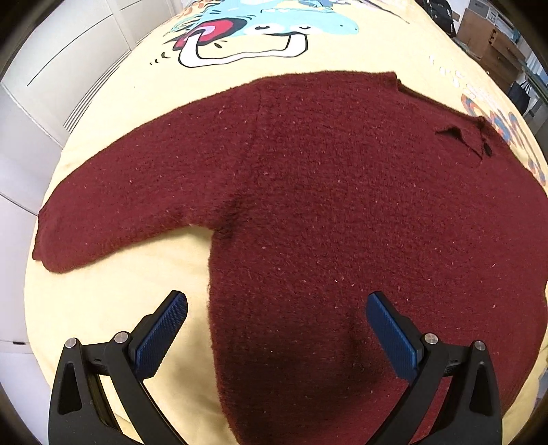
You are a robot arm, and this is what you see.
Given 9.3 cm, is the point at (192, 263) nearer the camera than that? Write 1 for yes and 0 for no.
0
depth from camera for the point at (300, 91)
19.0 cm
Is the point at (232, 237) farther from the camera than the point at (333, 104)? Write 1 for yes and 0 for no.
0
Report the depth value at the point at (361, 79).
18.8 cm
